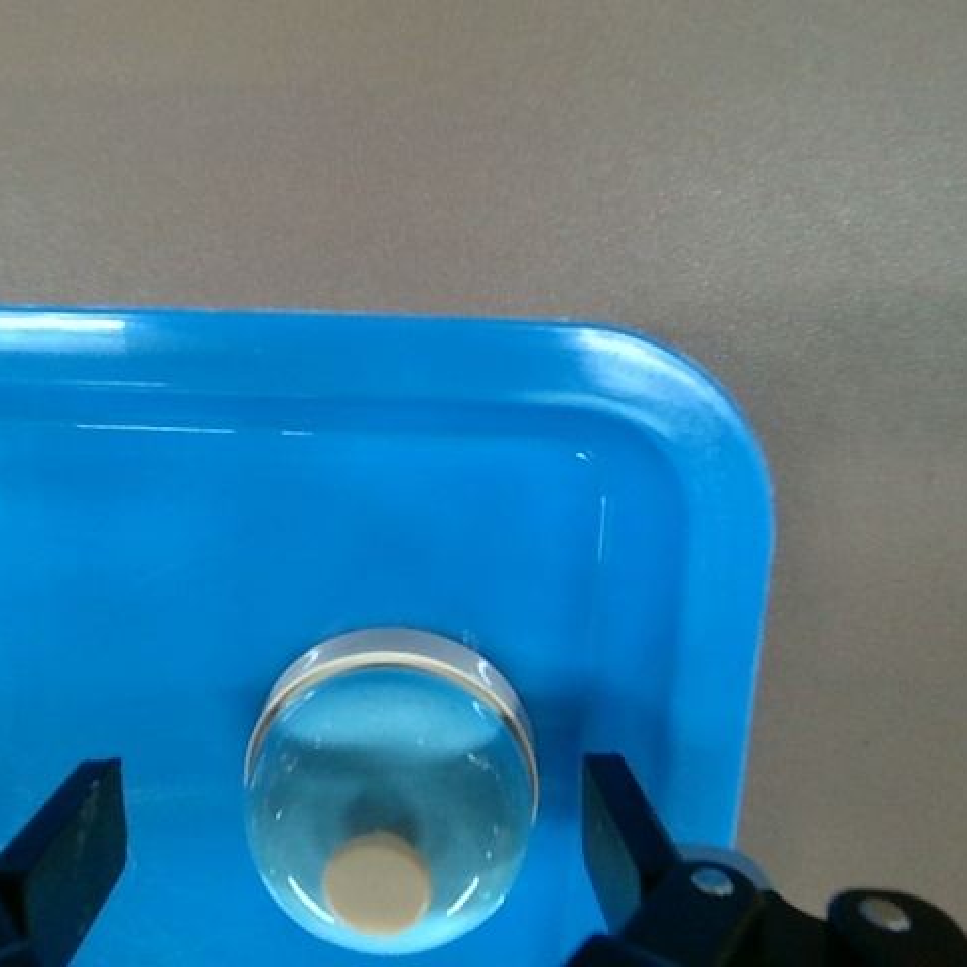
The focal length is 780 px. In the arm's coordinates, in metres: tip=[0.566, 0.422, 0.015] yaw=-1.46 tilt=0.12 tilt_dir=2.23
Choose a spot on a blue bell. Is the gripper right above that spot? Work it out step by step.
Blue bell: pixel (393, 786)
Spot straight below the gripper: (352, 770)
Error right in the image ≈ 0.010 m
Error up in the image ≈ 0.008 m, ignoring height (the point only appears below the landing spot because of the viewpoint)
Image right, in the arm's axes = (cos(yaw), sin(yaw)) = (cos(-1.46), sin(-1.46)) = (0.111, -0.994)
Image up, in the arm's axes = (-sin(yaw), cos(yaw)) = (0.994, 0.111)
Move = error right * image right + error up * image up = 0.010 * (0.111, -0.994) + 0.008 * (0.994, 0.111) = (0.009, -0.009) m
Goal = tip + move = (0.566, 0.422) + (0.009, -0.009) = (0.575, 0.413) m
Distance to move = sqrt(0.009^2 + (-0.009)^2) = 0.013 m
Lined up (within 0.02 m)? 0.013 < 0.02, so yes
